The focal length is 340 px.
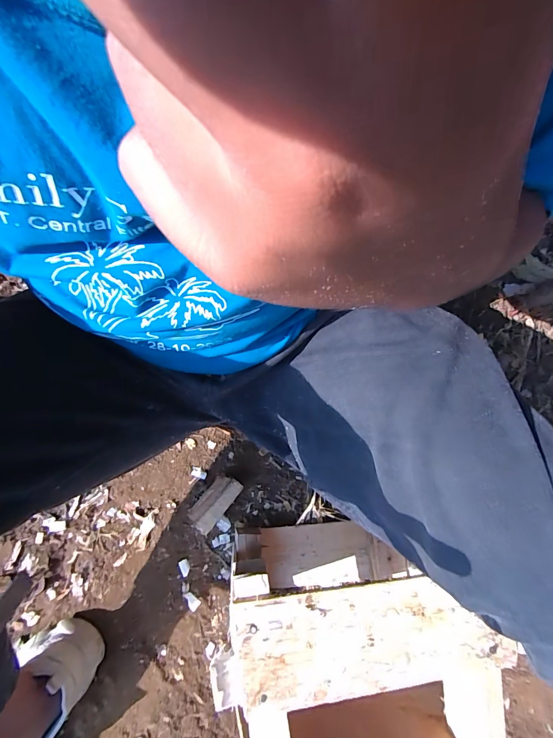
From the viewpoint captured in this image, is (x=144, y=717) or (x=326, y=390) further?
(x=144, y=717)

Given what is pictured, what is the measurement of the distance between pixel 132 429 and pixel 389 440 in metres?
0.237

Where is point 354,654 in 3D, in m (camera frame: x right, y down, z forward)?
(0.075, 0.275, 0.329)

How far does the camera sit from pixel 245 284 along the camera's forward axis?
3.49 inches

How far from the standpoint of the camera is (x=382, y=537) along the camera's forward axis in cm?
32.8

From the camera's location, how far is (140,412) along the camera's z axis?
334 mm

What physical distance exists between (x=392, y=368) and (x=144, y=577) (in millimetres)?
480

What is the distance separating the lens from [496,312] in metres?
0.607

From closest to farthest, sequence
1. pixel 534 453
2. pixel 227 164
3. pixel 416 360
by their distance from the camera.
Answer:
pixel 227 164, pixel 534 453, pixel 416 360

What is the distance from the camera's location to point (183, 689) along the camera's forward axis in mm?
486

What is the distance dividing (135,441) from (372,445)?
0.752 ft

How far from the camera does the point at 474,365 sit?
0.279m

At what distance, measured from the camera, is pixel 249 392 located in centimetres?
37.8

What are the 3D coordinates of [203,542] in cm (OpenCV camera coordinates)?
(-11.2, 26.6, 52.4)

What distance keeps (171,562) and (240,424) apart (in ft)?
0.927

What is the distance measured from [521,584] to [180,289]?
29.0cm

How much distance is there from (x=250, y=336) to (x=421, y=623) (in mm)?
334

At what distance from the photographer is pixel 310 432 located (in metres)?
0.347

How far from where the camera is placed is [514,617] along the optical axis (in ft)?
0.759

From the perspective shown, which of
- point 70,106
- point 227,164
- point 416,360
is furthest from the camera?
point 416,360

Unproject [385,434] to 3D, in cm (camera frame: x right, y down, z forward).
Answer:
(8.7, 5.2, 27.2)

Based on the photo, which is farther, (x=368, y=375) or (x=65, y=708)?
(x=65, y=708)

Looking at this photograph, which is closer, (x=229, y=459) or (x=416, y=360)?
(x=416, y=360)
